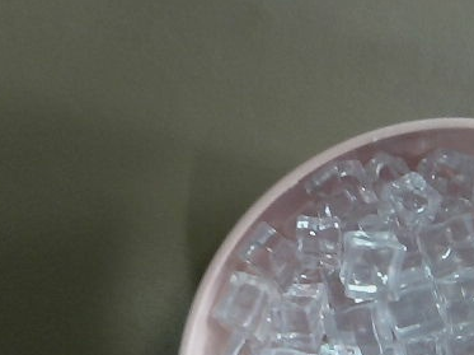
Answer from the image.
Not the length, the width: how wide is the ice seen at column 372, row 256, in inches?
I'd put it at 1 inch.
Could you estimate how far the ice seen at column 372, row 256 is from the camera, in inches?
It's 10 inches away.
